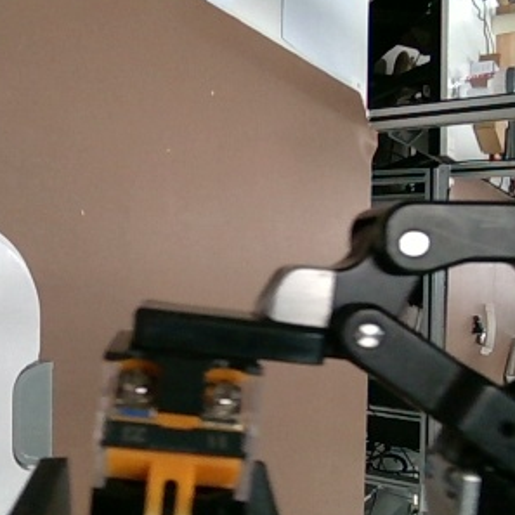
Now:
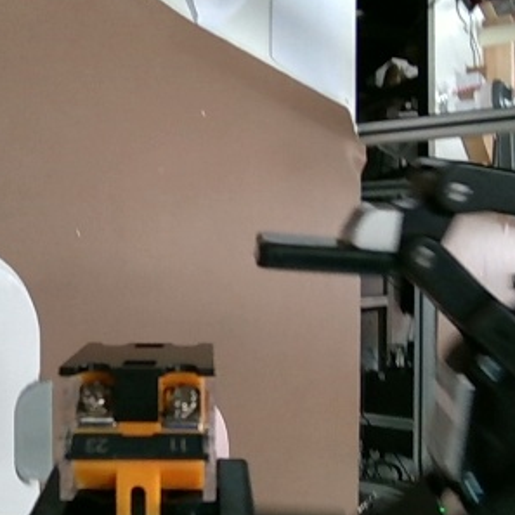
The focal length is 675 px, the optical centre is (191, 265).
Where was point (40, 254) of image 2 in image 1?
[43, 233]
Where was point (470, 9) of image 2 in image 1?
out of view
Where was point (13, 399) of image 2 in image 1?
[11, 381]
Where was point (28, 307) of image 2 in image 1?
[28, 285]
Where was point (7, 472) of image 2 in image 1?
[5, 458]
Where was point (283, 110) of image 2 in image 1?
[294, 92]
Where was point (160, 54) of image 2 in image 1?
[169, 30]
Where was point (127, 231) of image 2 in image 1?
[133, 212]
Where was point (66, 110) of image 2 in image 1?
[71, 84]
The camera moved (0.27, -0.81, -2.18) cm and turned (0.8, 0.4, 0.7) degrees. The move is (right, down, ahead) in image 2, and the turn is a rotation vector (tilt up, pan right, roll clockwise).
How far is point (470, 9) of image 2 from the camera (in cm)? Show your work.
Same point in image 1: out of view, so can't triangulate
Depth by eye ≈ 229.6 cm
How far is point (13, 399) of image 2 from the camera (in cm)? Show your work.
Same point in image 1: (11, 381)
Lens distortion: small
With the camera's turn undone = (11, 381) rotated by (-0.8, -0.4, -0.7) degrees = (7, 393)
Disparity in x = 7 − 13 = -6 px, too small to triangulate
Depth by eye ≈ 42.0 cm
